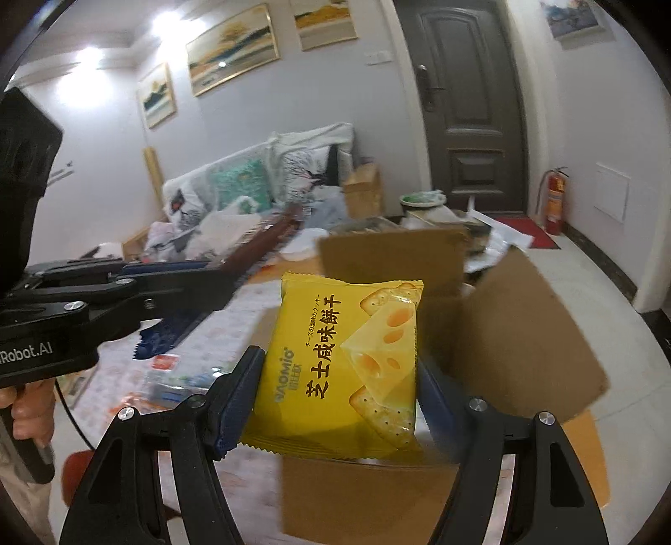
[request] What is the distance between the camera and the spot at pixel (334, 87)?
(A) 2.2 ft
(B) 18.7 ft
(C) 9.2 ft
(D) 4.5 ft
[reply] D
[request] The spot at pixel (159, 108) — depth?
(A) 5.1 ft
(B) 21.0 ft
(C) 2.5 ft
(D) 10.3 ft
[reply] A
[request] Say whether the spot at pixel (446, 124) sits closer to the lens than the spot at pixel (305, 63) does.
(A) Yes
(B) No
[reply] B
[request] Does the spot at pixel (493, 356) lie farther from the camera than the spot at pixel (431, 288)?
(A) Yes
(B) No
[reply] B
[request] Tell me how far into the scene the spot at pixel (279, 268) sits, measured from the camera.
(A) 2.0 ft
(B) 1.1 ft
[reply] A
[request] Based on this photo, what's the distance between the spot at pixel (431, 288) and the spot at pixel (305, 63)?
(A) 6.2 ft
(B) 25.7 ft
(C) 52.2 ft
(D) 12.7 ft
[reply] A
